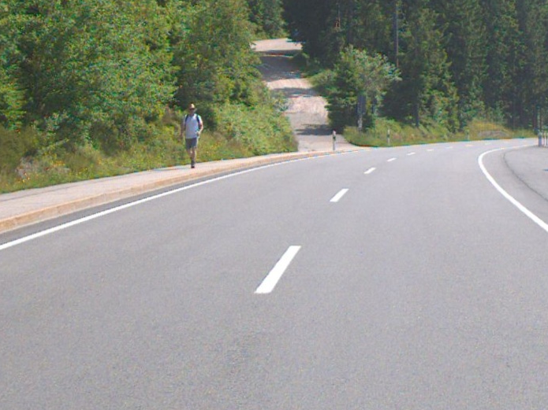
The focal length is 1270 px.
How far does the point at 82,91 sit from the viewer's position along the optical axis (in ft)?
110

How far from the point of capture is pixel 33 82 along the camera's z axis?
111 feet

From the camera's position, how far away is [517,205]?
22668mm

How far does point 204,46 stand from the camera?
5367 centimetres

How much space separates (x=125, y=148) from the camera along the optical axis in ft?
127

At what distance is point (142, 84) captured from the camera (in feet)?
124

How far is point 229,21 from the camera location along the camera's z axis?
5332 cm

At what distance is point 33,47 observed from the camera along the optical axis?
33741 millimetres

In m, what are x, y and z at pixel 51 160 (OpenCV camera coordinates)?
(-5.36, -1.05, 31.23)

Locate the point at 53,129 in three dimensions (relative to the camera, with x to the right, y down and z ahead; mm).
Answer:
(-5379, -1791, 31547)

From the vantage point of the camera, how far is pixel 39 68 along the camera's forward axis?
111 ft

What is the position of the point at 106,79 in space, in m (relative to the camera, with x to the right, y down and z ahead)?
(-4.36, -3.15, 33.40)
